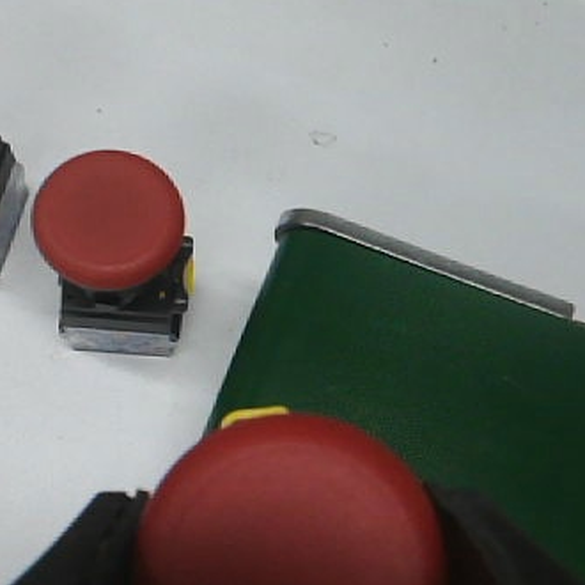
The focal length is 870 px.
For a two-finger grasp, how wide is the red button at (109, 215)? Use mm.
37

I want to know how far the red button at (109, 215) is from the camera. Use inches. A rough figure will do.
9

